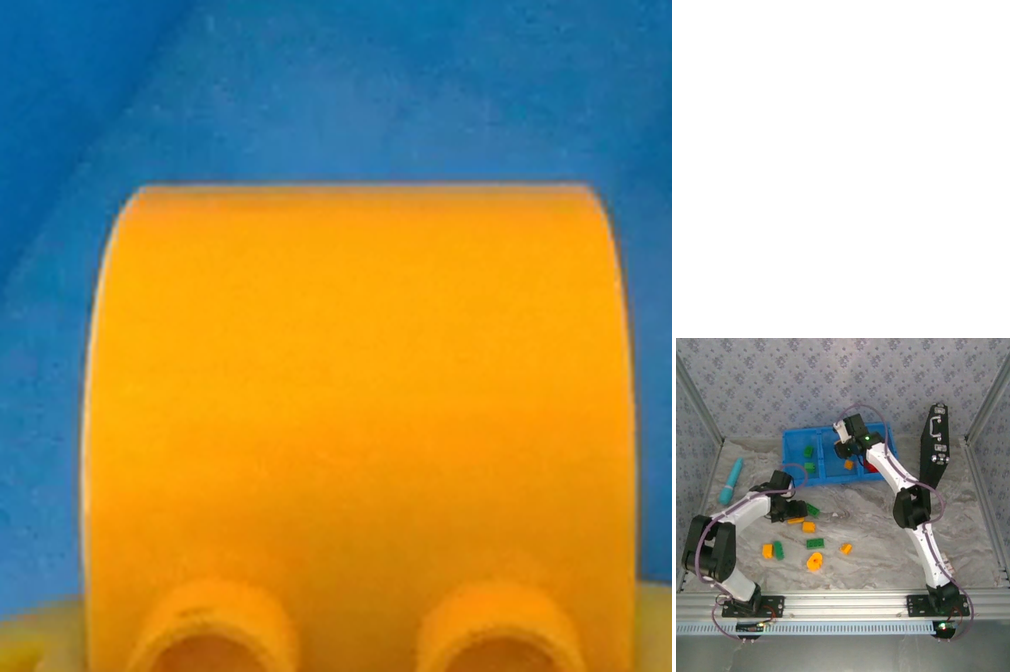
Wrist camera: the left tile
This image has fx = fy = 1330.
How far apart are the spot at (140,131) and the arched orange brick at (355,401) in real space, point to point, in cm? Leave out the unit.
15.9
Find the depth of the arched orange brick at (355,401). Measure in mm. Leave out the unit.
76
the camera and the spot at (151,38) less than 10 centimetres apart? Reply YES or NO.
NO
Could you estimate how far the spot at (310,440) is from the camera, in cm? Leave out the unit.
7.6
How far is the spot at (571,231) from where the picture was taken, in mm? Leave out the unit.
83
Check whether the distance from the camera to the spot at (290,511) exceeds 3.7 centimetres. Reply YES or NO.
YES
